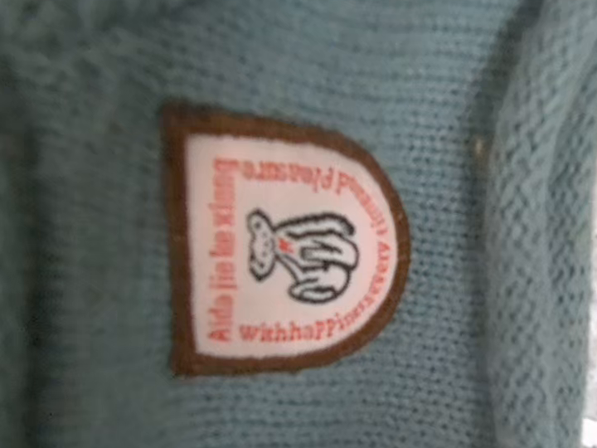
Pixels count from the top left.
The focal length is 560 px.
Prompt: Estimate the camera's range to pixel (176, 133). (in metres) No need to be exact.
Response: 0.09

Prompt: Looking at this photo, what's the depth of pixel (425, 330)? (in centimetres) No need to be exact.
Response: 9

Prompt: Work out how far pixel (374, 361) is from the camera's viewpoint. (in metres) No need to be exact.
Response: 0.09

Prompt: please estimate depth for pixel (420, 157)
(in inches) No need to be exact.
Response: 4

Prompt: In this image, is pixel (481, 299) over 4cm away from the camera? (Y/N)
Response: Y.

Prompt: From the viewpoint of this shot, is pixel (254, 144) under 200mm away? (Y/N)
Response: Y.

